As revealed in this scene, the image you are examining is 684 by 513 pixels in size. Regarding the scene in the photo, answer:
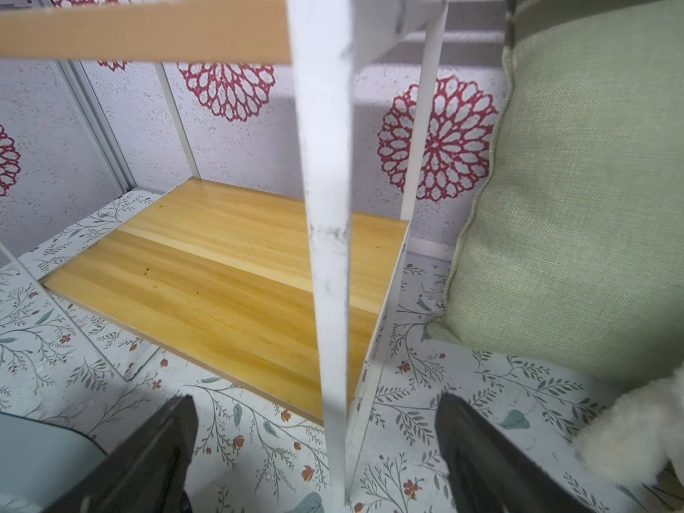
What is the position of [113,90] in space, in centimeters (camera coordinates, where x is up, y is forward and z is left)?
(33.7, 57.1, 49.8)

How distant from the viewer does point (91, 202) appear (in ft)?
2.177

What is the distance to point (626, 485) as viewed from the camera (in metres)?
0.290

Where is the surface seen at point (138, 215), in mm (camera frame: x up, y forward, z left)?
(44, 307, 234)

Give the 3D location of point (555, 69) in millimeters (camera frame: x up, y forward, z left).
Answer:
(159, 276, -191)

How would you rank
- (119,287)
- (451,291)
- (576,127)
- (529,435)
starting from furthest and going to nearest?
(451,291), (529,435), (576,127), (119,287)

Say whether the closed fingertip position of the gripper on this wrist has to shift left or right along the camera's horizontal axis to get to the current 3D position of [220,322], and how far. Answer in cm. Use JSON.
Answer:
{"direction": "left", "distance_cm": 8.4}

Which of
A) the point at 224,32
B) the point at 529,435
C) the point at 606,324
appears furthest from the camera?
the point at 529,435

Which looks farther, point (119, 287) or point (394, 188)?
point (394, 188)

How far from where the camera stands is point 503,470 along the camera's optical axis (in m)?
0.073

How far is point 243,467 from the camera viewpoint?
0.933 ft

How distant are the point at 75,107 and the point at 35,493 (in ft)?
2.409

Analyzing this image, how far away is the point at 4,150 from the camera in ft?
1.626

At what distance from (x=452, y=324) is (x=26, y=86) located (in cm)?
86.8

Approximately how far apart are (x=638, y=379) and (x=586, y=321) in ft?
0.267

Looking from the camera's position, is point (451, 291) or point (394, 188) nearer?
point (451, 291)

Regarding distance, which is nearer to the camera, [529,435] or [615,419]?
[615,419]

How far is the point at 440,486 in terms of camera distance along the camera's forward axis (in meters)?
0.283

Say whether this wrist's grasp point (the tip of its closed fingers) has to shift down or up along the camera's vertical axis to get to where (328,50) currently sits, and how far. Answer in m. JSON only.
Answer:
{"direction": "up", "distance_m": 0.083}

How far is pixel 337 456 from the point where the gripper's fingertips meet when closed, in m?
0.103

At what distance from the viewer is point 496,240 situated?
0.340 m

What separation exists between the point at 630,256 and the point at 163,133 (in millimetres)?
762

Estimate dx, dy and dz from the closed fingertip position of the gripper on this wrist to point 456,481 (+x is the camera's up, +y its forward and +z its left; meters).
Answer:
(-0.016, -0.002, -0.044)

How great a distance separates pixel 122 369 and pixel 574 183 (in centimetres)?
54.0

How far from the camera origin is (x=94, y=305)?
219mm

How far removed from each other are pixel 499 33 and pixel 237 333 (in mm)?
421

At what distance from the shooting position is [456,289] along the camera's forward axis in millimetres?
376
